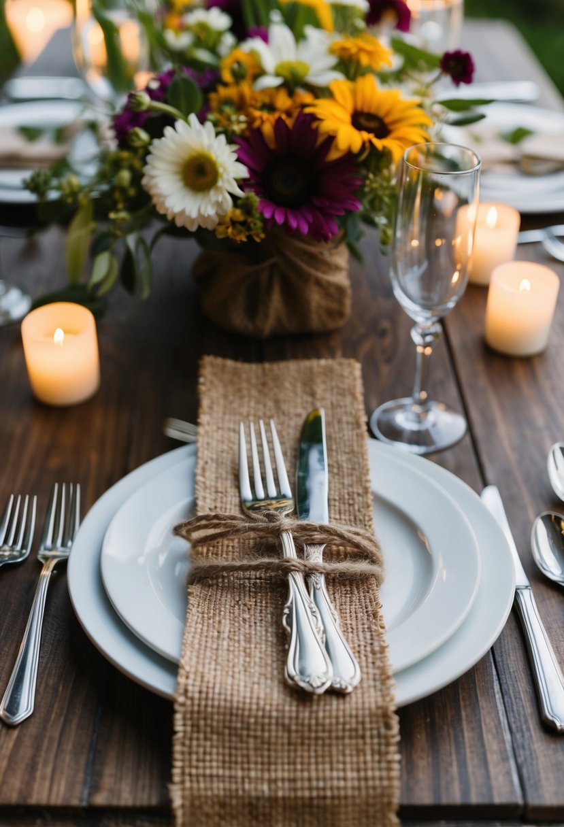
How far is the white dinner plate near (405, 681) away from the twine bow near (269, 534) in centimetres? roughly 13.6 cm
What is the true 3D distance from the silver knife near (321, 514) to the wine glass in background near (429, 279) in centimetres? About 20.4 cm.
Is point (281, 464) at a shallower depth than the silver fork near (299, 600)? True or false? False
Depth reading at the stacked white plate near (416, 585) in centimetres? It's roughly 80.9 cm from the lens.
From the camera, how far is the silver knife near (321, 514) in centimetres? The silver knife near (321, 514) sits about 85.2 cm away.
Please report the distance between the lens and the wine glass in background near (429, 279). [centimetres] I'd estimate 94.2 cm.
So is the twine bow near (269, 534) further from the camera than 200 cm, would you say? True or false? False
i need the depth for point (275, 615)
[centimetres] Point (275, 615) sits about 77.6 cm away.
